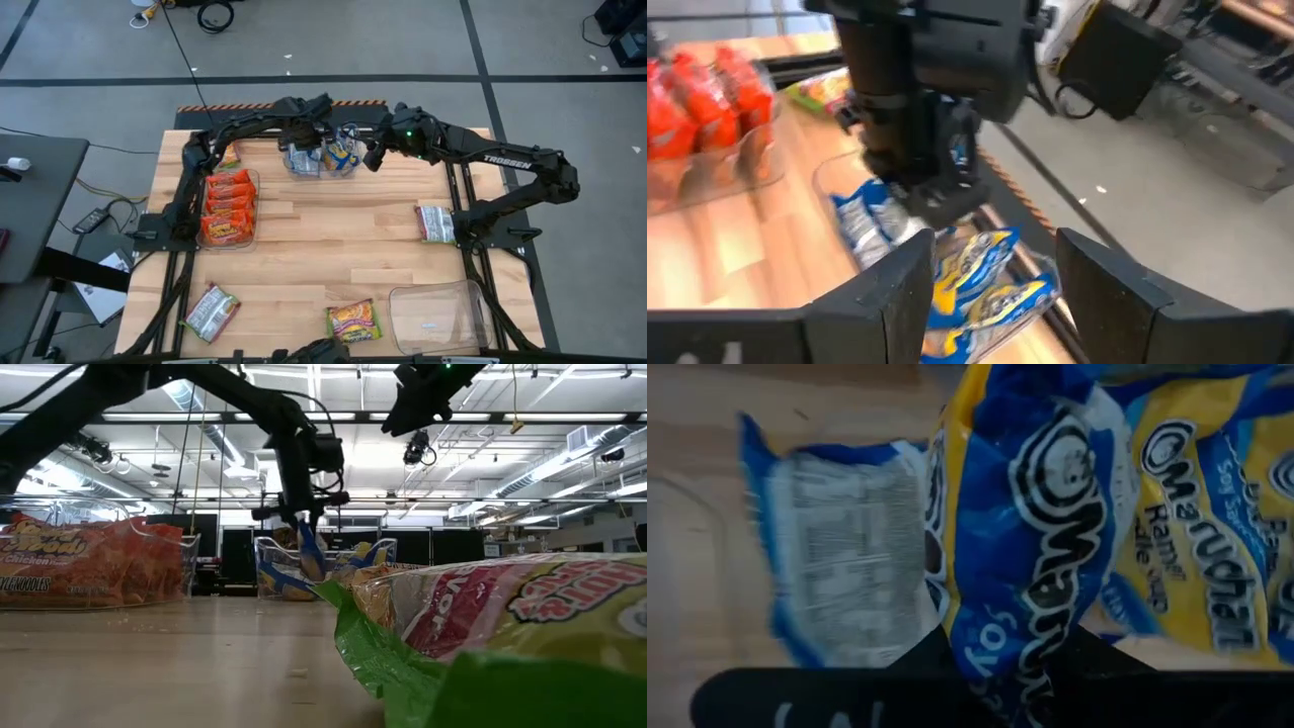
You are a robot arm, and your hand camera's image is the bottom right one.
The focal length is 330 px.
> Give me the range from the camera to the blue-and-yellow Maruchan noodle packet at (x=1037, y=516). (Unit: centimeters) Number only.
6.0
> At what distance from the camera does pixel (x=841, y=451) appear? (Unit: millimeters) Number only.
167
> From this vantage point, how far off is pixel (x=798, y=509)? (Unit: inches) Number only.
6.5
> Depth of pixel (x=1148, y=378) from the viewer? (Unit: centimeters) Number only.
13.1
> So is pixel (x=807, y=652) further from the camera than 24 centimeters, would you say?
No.
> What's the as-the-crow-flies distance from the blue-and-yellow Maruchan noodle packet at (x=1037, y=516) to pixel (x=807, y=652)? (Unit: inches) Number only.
6.4
